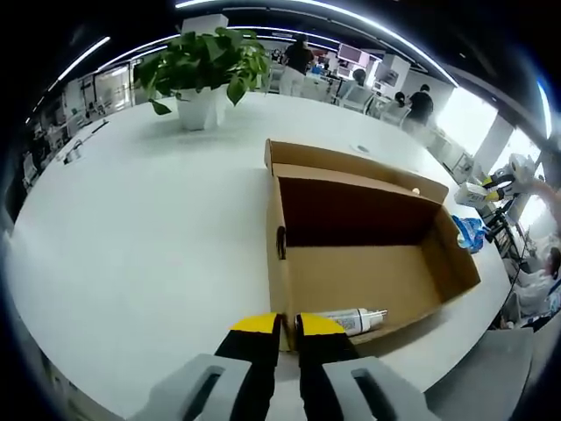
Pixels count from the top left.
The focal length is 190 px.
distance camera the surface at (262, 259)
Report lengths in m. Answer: 0.222 meters
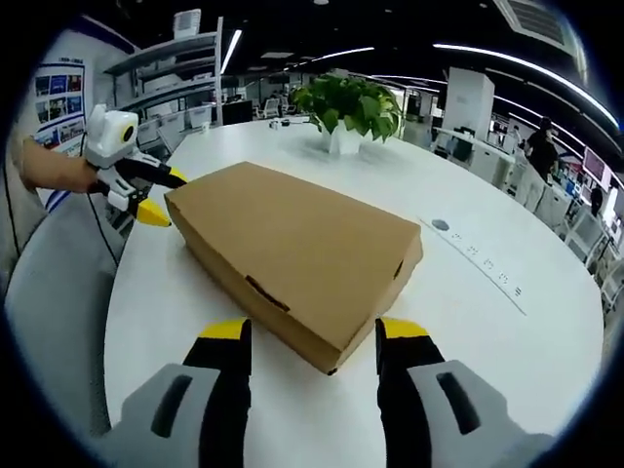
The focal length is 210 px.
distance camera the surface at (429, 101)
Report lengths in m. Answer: 4.296 meters
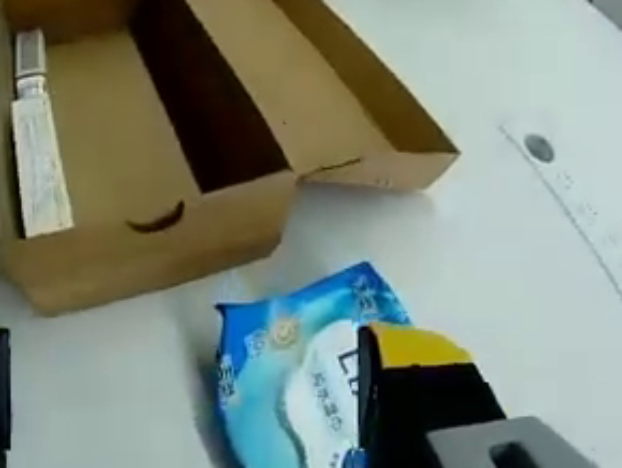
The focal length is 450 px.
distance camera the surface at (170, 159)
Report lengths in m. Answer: 0.324 meters
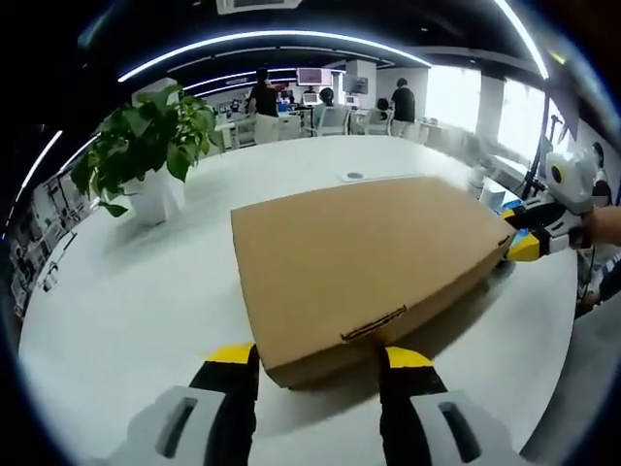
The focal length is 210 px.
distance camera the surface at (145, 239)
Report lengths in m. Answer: 0.314 meters
